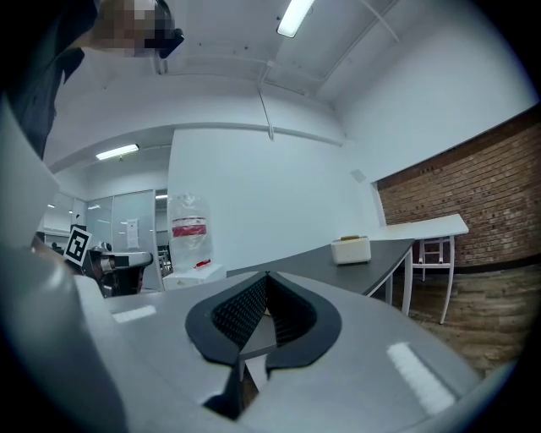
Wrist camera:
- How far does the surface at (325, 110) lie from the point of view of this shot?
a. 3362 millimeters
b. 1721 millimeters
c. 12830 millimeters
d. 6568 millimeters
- b. 1721 millimeters
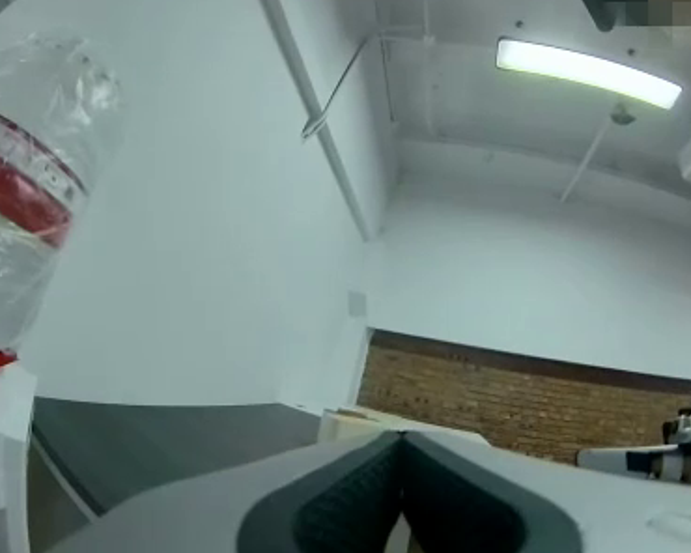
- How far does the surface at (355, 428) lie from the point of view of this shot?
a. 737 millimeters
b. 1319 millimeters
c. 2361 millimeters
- a. 737 millimeters
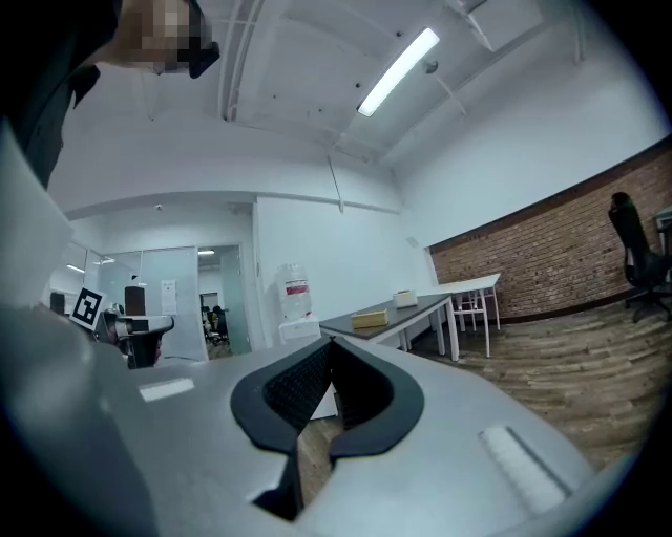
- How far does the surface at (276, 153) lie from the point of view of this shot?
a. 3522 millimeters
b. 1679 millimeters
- b. 1679 millimeters
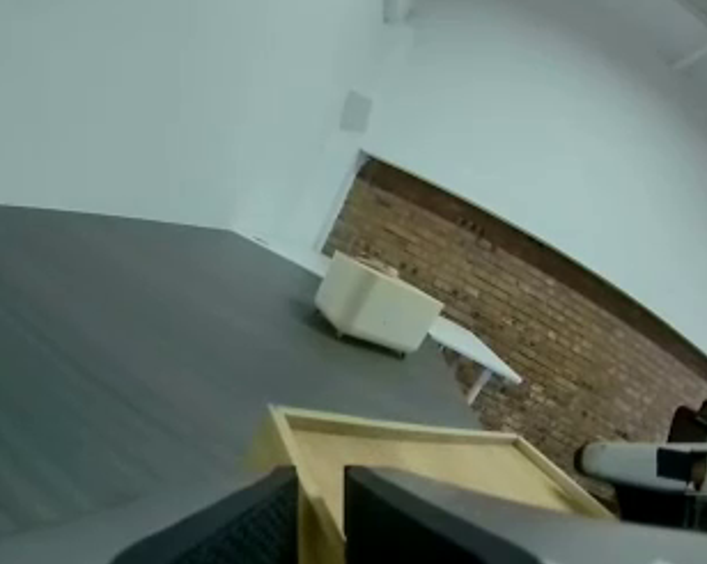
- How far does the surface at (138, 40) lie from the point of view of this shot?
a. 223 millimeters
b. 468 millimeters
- b. 468 millimeters
